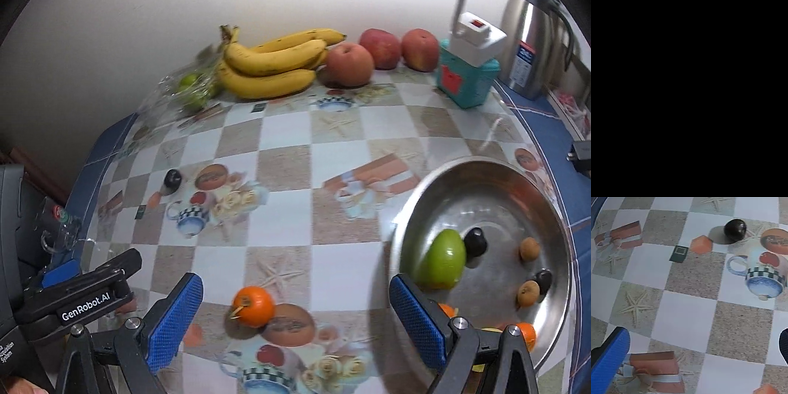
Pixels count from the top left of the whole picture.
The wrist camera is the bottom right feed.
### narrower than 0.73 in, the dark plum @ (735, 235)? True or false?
False.

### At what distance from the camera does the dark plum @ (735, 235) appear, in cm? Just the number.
22.0

